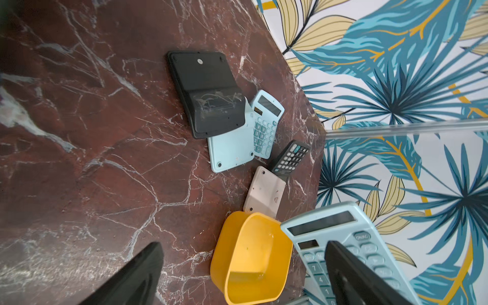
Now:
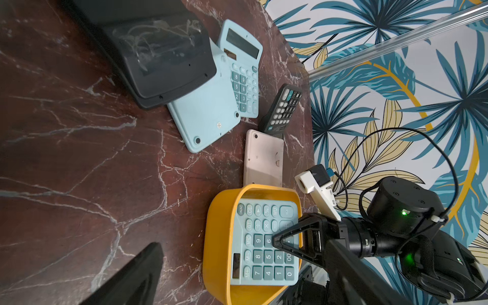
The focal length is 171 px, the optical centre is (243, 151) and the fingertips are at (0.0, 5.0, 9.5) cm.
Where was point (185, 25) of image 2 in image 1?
[232, 96]
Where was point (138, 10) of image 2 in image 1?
[209, 84]
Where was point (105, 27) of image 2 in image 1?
[191, 93]
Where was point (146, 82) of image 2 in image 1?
[201, 124]
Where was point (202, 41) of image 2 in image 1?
[240, 105]
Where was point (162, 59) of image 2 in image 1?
[214, 113]
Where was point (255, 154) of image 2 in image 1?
[259, 186]
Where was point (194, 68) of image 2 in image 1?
[231, 120]
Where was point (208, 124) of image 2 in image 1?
[229, 155]
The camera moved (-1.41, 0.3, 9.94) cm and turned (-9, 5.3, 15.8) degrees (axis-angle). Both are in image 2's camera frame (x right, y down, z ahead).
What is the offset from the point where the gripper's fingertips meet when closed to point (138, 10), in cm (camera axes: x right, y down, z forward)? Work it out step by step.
Same point in image 1: (209, 84)
Lens distortion: small
Without the rotation = (209, 84) rotated by (9, -5.3, -15.8) degrees = (166, 64)
Shift in y = 64 - 10 = 54 px
Pixels from centre = 64 - 151 = -87 px
Depth = (focal length * move down - pixels from centre * move ahead) / shift = (171 * 0.3 - (-87) * 9.94) / 54 = (51.3 - (-864.78)) / 54 = 916.08 / 54 = 17.0 cm
Right of the camera: about -10.5 cm
Down from the camera: about -13.2 cm
Offset = (right, down, depth) - fingertips = (-10.5, -13.2, 17.0) - (0.0, 5.0, 9.5) = (-10.5, -18.2, 7.5) cm
Would closing now pinch that exact spot? no
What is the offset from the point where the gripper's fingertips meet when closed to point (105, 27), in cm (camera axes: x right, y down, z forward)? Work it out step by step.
Same point in image 1: (191, 93)
Lens distortion: small
Without the rotation = (191, 93) rotated by (9, -5.3, -15.8) degrees = (150, 79)
Shift in y = 79 - 27 = 52 px
Pixels from centre = 79 - 151 = -72 px
Depth = (focal length * move down - pixels from centre * move ahead) / shift = (171 * 0.3 - (-72) * 9.94) / 52 = (51.3 - (-715.68)) / 52 = 766.98 / 52 = 14.7 cm
Right of the camera: about -11.9 cm
Down from the camera: about -10.1 cm
Offset = (right, down, depth) - fingertips = (-11.9, -10.1, 14.7) - (0.0, 5.0, 9.5) = (-11.9, -15.1, 5.2) cm
Would closing now pinch that exact spot? no
